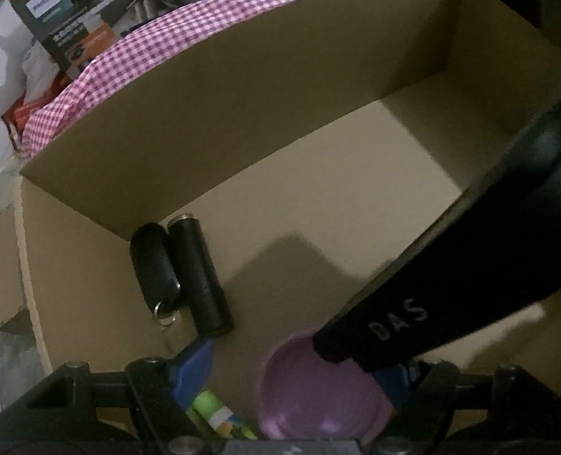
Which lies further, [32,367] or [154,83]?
[32,367]

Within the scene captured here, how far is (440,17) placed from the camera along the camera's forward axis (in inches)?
8.07

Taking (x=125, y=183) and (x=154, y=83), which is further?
(x=125, y=183)

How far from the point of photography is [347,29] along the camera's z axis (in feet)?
0.629

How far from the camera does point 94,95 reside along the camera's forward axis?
11.85 inches

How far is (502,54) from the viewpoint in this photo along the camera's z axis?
0.188m

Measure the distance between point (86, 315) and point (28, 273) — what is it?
1.44 inches

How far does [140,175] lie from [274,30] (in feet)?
0.392

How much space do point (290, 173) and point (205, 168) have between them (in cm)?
5.9

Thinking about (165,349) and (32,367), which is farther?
(32,367)

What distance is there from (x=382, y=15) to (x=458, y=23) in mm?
71

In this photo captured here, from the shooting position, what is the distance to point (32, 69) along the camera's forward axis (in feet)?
3.333

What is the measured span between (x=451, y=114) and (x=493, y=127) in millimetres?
36

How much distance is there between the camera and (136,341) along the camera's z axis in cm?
17.9

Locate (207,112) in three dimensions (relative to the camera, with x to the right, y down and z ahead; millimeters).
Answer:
(-43, -69, 200)

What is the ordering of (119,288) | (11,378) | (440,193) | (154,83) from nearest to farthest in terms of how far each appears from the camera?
(154,83), (119,288), (440,193), (11,378)

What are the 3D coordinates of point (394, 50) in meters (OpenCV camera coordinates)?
(0.079, -0.128, 0.221)

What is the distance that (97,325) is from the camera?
0.151 meters

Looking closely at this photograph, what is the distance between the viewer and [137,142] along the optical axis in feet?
0.627

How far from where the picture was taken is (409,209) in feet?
0.732

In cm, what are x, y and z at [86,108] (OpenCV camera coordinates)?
(-19.1, -12.2, 30.0)

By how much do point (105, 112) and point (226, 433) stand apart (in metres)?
0.184

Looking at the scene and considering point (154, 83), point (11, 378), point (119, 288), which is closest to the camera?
point (154, 83)
